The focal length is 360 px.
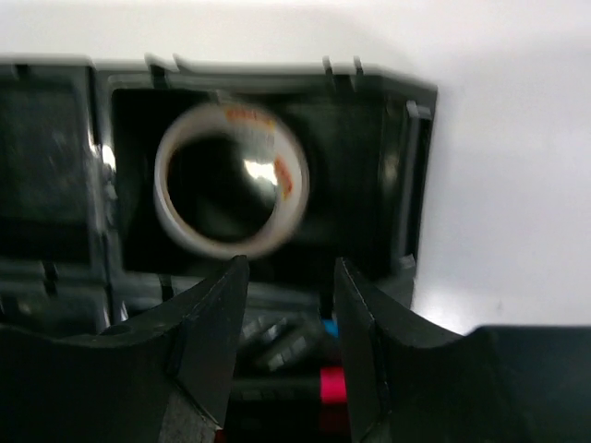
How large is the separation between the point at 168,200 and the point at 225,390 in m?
0.125

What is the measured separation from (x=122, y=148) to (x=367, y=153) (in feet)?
0.493

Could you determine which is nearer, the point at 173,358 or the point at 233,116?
the point at 173,358

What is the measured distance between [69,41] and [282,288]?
235 millimetres

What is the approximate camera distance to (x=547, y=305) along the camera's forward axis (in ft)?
0.860

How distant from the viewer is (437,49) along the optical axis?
9.20 inches

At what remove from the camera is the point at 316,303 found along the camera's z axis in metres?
0.194

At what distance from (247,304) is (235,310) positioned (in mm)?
72

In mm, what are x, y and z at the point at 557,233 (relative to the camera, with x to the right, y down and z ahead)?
(177, 10, 251)

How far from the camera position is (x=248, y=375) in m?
0.274

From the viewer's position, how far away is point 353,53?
0.239 meters

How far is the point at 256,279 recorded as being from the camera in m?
0.197

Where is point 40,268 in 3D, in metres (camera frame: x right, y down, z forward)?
(-0.152, 0.028, 0.206)

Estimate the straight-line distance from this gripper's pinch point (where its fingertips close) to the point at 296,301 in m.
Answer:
0.052

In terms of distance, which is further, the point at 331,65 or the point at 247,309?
the point at 331,65

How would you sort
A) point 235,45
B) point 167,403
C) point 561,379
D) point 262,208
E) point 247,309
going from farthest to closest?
point 235,45
point 262,208
point 247,309
point 167,403
point 561,379

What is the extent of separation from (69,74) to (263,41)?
0.120 m

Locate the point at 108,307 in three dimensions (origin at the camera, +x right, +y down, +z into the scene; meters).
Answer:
(-0.113, 0.051, 0.207)

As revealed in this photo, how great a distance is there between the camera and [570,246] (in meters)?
0.252

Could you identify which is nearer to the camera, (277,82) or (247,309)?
(277,82)

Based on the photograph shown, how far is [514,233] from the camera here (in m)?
0.254

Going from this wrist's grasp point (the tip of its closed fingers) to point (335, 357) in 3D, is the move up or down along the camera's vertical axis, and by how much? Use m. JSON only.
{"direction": "down", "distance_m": 0.086}

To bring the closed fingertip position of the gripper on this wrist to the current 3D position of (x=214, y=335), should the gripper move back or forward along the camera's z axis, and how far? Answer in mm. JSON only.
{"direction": "back", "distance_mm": 49}

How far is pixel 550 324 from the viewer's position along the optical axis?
0.265 meters

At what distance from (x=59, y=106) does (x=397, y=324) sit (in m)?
0.288

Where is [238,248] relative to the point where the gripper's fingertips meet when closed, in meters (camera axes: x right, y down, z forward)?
(-0.031, -0.002, 0.058)

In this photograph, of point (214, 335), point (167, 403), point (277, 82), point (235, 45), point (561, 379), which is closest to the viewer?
point (561, 379)
